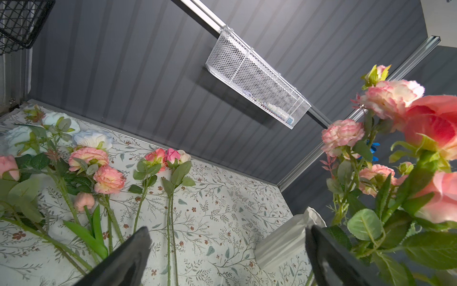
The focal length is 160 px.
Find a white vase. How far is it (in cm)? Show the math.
Position in the image: (283, 244)
Opposite edges: (257, 264), (320, 216)
Span in pixels = √((320 − 257)² + (264 − 216)²) = 79 px
Physical span ≈ 24.6 cm
Distance from the camera = focal length × physical span / span in pixels = 160 × 24.6 / 79 = 49.8 cm
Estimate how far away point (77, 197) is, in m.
0.349
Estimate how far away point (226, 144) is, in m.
0.778
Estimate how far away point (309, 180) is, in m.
0.939
